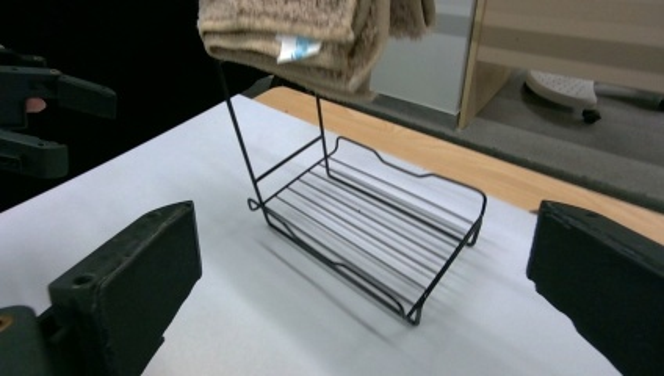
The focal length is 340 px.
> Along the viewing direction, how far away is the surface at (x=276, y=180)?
That's 45.3 centimetres.
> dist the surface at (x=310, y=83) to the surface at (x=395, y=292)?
Roughly 22.2 centimetres in a straight line.
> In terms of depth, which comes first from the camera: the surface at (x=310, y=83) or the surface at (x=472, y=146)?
It's the surface at (x=310, y=83).
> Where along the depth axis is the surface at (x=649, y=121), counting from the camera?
It's about 143.6 centimetres away.
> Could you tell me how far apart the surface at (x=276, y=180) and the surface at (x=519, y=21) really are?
My estimate is 118.4 centimetres.
